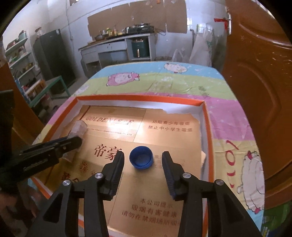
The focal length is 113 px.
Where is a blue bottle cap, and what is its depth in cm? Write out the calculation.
Pixel: (140, 158)
Edge pixels: (128, 158), (153, 158)
Span in the image = 153 - 128 = 25 px
Actual span ~ 3.1 cm
Distance from the camera = focal length * actual span / span in the image = 113 * 3.1 / 25 = 14.0 cm
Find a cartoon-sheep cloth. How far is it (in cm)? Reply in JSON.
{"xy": [164, 81], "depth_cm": 30.2}
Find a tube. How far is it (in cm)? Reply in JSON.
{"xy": [78, 128], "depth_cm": 18.3}
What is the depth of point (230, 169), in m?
0.125
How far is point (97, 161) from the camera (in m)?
0.159
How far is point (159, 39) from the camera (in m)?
1.414
